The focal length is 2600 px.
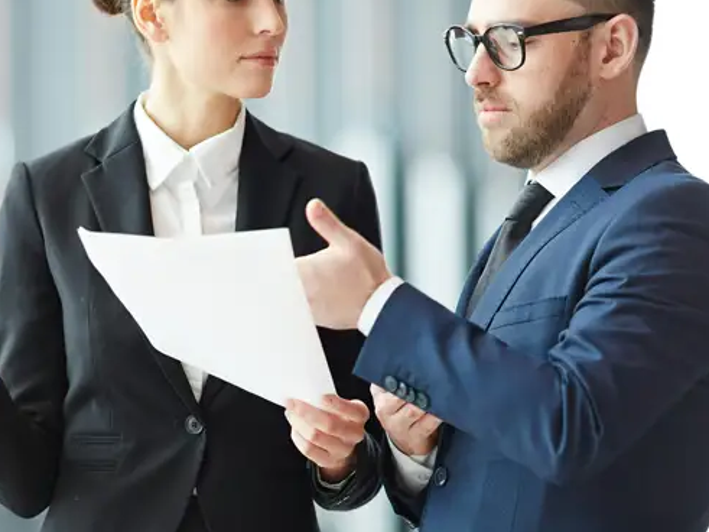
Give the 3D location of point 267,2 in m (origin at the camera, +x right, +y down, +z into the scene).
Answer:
(-0.12, -0.37, 3.64)

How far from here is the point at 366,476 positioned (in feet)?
11.7

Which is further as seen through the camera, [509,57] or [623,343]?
[509,57]

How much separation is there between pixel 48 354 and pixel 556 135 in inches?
33.1

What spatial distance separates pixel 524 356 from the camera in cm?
275

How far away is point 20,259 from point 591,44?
35.4 inches

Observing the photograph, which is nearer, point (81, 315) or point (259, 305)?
point (259, 305)

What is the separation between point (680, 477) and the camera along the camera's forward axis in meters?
2.94

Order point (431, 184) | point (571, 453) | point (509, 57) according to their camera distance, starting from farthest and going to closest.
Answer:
point (431, 184), point (509, 57), point (571, 453)

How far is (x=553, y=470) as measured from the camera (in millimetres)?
2685

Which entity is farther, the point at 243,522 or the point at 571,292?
the point at 243,522

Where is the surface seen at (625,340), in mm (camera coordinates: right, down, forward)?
(282, 77, 2711)

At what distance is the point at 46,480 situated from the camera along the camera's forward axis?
142 inches

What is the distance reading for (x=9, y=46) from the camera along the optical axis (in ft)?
18.6

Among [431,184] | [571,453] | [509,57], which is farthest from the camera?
[431,184]

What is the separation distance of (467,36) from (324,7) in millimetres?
3023

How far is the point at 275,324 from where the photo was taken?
9.84ft

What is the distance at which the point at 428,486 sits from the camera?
328cm

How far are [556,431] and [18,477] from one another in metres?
1.08

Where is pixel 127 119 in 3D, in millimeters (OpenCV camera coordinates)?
(-332, -215, 3802)

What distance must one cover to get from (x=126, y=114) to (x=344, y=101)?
2.56 metres

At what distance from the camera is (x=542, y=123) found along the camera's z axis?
3.24 m

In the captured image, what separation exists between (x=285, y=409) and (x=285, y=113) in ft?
9.18
